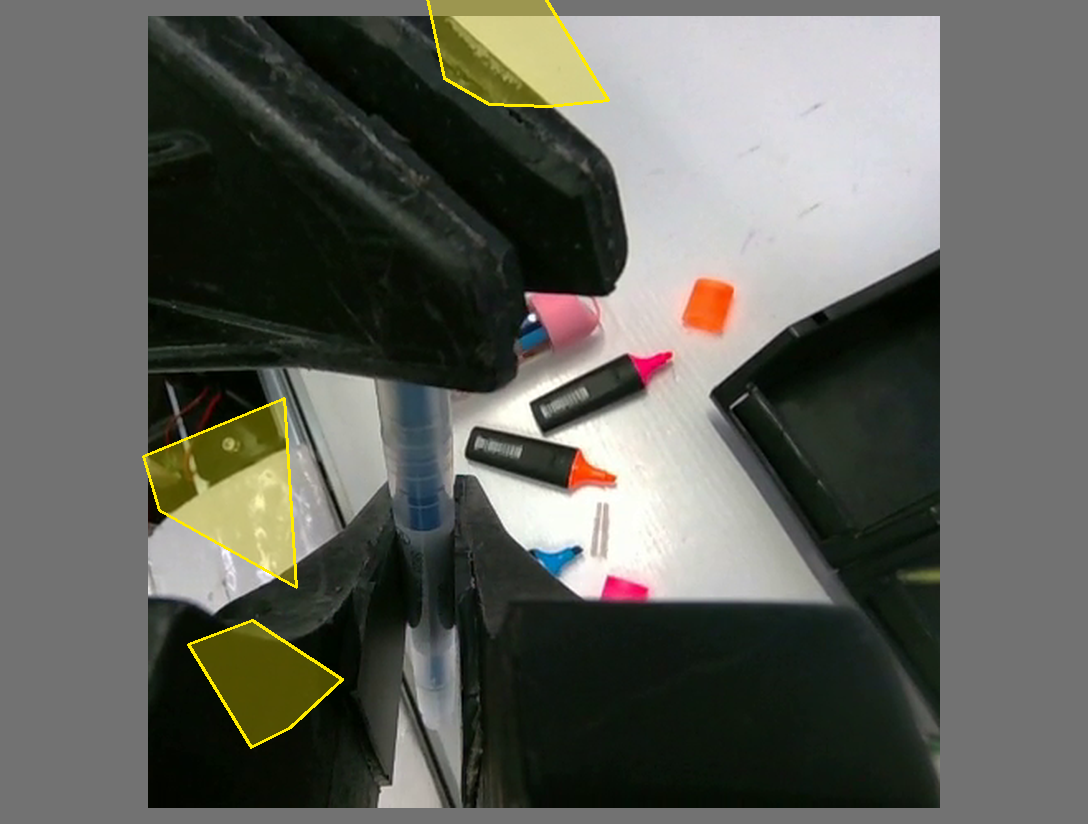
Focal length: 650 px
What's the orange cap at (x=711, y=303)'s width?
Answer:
Approximately 2.9 cm
